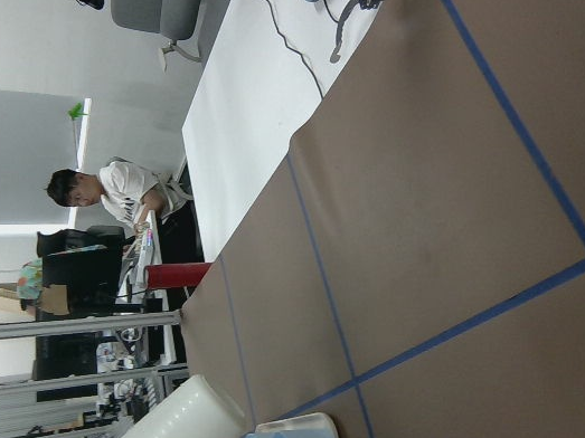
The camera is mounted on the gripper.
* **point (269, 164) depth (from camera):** 48 inches
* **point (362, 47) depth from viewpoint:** 28 inches
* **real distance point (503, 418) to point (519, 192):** 9 inches
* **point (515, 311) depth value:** 20 inches
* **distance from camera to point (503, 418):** 20 inches
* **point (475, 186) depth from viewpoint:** 21 inches
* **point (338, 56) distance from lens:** 35 inches
